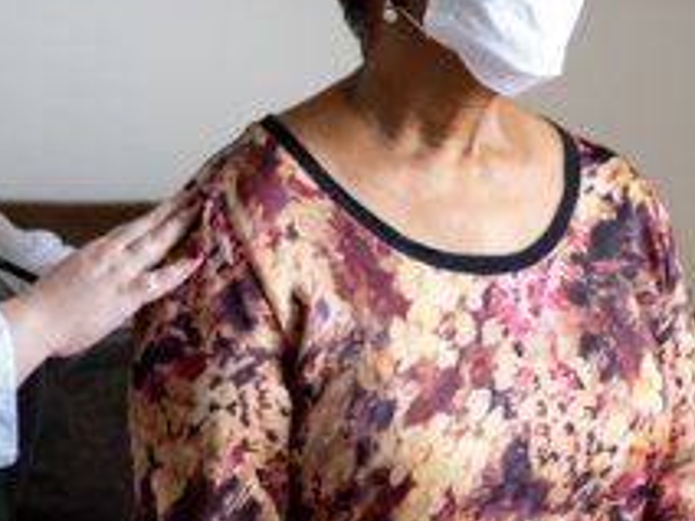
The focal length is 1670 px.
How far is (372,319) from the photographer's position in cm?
139

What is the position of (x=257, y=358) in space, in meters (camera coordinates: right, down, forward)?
(-0.07, 0.08, 1.36)

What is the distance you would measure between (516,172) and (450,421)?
25 centimetres

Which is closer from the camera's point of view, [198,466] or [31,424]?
[198,466]

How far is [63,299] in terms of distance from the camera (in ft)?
4.39

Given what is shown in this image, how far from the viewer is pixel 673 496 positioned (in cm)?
152

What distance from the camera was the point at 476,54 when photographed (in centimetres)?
141

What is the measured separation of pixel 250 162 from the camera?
1.44 metres

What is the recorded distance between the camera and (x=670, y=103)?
7.81ft

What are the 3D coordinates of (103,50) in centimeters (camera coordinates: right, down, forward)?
(-33, -29, 226)

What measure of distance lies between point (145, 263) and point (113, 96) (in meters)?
0.95

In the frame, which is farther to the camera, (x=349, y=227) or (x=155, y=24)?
(x=155, y=24)

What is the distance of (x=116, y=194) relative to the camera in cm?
231

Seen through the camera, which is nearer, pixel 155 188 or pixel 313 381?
pixel 313 381

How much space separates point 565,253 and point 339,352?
23 cm

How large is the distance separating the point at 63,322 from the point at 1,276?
0.27 metres

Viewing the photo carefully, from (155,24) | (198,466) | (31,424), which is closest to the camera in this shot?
(198,466)

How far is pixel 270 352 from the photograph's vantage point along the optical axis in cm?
137

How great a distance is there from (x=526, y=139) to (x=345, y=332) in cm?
29

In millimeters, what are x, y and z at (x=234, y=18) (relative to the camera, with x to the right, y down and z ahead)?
(-155, -333, 2278)

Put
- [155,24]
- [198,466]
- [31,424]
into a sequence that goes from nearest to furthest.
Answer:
[198,466] < [31,424] < [155,24]

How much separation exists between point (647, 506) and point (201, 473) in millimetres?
427

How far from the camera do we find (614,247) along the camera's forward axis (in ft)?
4.96
